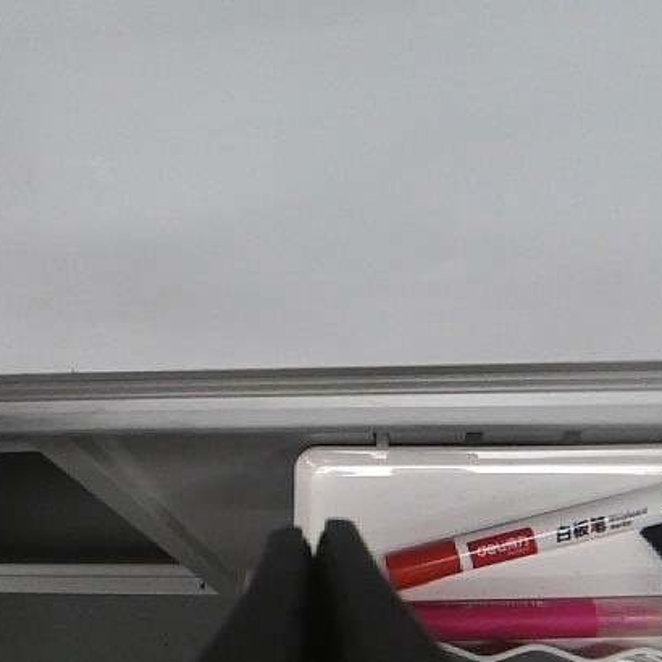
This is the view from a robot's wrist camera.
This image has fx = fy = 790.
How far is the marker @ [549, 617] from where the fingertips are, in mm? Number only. 236
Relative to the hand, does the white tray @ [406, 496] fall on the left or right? right
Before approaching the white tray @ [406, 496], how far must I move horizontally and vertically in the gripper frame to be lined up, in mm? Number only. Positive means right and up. [42, -107]
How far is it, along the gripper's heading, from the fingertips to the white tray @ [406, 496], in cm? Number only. 21.4
